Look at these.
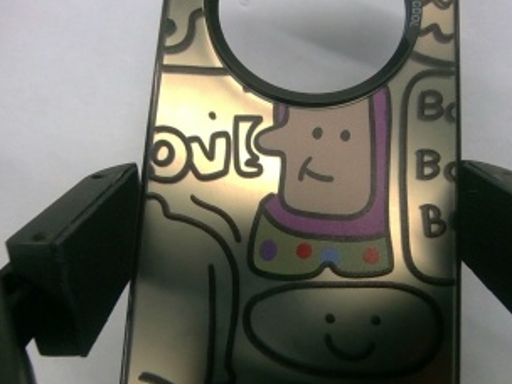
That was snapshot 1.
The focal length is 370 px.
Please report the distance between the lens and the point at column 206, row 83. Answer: 8 cm.
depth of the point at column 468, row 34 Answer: 13 cm.
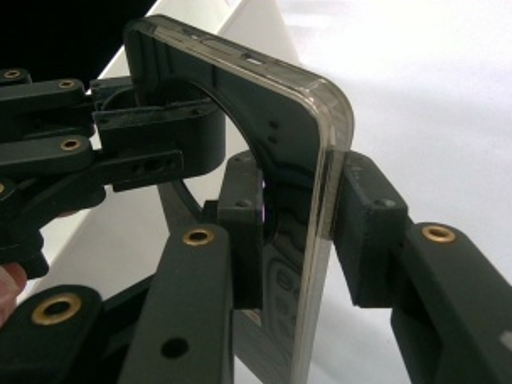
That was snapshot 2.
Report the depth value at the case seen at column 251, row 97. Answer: 9 cm.
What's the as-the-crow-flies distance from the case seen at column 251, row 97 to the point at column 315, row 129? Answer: 2 cm.
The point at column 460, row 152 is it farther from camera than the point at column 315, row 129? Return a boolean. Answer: True
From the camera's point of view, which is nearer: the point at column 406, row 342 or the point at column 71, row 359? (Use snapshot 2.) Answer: The point at column 71, row 359.
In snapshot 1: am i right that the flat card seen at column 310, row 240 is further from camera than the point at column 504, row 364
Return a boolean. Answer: False
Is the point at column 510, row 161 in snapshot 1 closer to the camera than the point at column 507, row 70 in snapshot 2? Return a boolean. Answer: True
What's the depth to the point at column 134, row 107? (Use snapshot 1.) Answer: 16 cm.
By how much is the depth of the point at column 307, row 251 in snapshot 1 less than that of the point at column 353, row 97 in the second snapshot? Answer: 21 cm.
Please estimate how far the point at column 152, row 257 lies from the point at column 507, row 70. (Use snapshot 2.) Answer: 27 cm.
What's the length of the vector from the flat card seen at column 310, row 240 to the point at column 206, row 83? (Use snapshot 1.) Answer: 4 cm.
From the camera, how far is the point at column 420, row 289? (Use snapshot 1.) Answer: 8 cm.
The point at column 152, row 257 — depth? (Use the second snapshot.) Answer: 26 cm.
